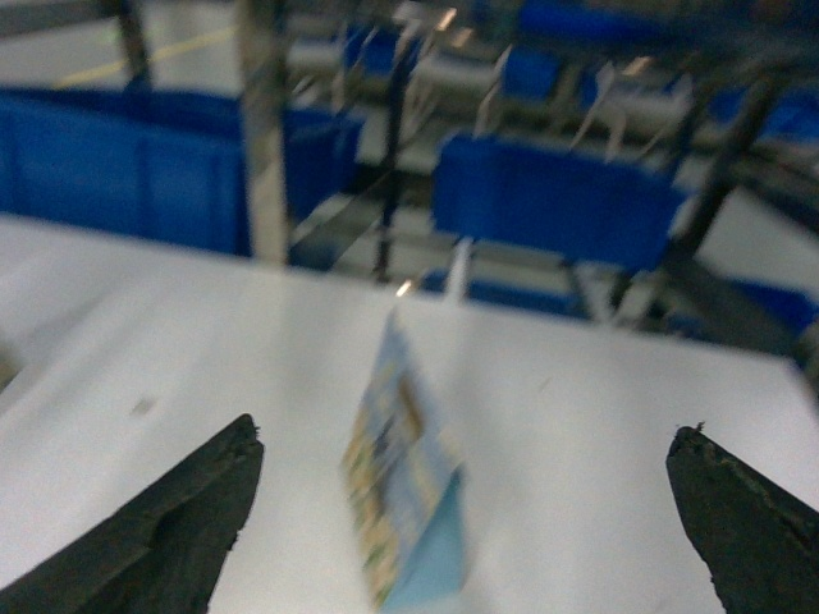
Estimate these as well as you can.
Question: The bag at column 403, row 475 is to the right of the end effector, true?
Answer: no

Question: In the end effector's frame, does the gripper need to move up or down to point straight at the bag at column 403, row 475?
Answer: down

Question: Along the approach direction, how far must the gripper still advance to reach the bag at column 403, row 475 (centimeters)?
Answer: 14.0 cm

